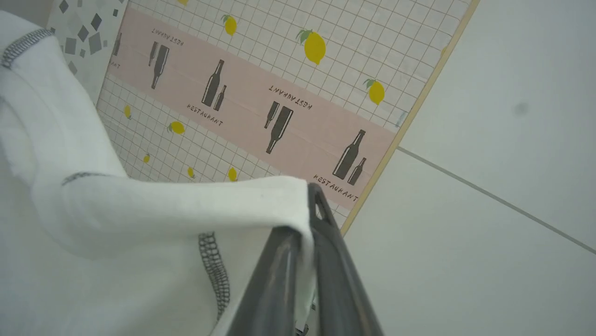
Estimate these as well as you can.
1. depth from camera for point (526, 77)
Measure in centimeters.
72.5 cm
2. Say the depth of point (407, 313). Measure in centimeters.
97.2 cm
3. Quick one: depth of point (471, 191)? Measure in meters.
0.849 m
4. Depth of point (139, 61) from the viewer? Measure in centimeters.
94.8 cm
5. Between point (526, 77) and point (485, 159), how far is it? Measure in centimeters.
29.6 cm
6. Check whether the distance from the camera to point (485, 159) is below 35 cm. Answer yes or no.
No
